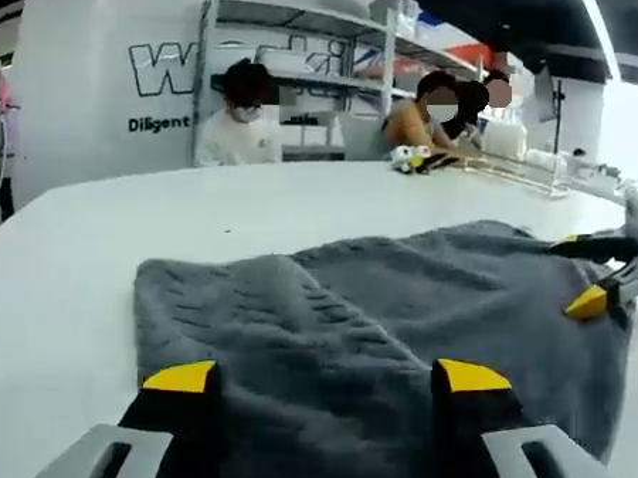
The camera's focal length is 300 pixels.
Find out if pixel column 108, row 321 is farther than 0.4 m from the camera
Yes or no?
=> No.
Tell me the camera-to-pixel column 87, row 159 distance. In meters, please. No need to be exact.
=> Depth: 1.8 m.
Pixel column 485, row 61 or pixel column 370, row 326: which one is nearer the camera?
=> pixel column 370, row 326
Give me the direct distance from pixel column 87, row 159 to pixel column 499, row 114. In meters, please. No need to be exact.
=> The distance is about 5.2 m.
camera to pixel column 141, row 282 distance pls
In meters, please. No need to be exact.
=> It's about 0.2 m away.
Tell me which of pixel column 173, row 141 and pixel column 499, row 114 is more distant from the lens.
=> That's pixel column 499, row 114.
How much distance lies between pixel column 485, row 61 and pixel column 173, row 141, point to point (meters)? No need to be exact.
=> It comes to 4.9 m.
